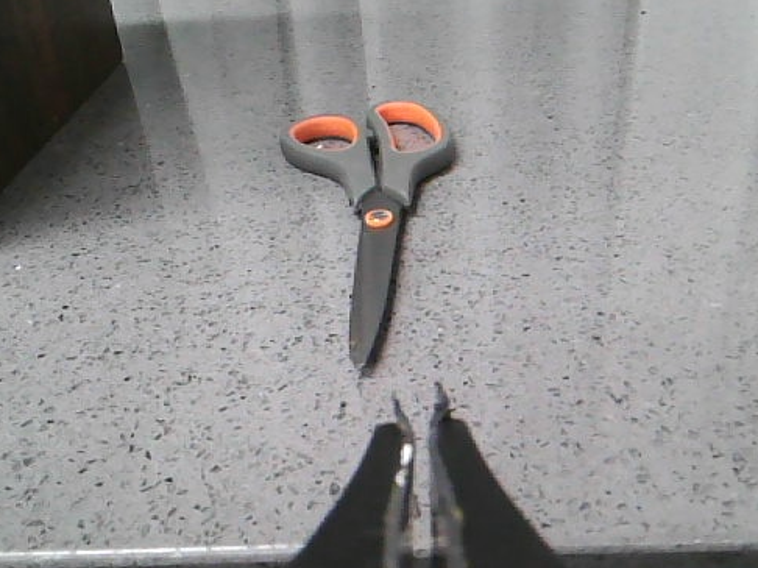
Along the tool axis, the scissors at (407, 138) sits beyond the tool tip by 10.7 in.
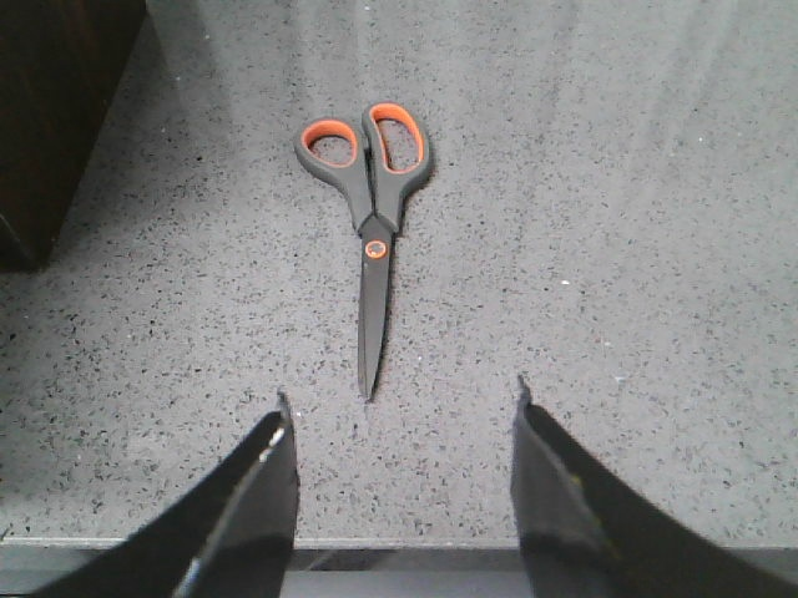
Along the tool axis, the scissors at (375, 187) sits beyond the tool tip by 9.2 in.
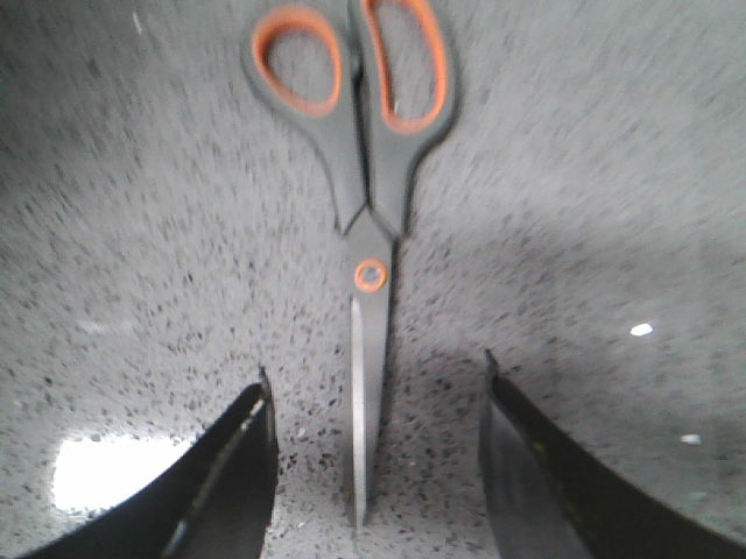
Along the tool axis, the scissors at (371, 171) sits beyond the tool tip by 4.0 in.
